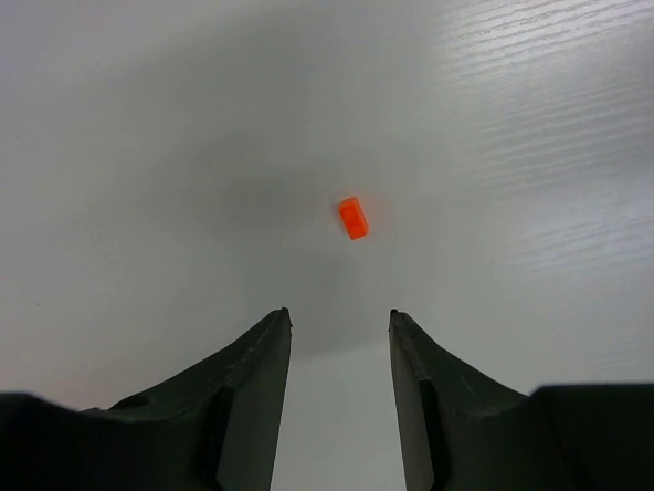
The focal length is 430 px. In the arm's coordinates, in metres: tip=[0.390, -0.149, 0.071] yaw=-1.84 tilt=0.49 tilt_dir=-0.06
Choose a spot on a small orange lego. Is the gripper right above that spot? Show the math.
Small orange lego: pixel (349, 209)
Spot straight below the gripper: (356, 256)
Error right in the image ≈ -0.003 m
Error up in the image ≈ 0.024 m
Image right, in the arm's axes = (cos(yaw), sin(yaw)) = (cos(-1.84), sin(-1.84)) = (-0.266, -0.964)
Image up, in the arm's axes = (-sin(yaw), cos(yaw)) = (0.964, -0.266)
Move = error right · image right + error up · image up = -0.003 · (-0.266, -0.964) + 0.024 · (0.964, -0.266) = (0.024, -0.003) m
Goal = tip + move = (0.390, -0.149) + (0.024, -0.003) = (0.414, -0.152) m
Length of the move = √(0.024² + (-0.003)²) = 0.024 m
Lined up (within 0.02 m)? 0.024 ≥ 0.02, so no
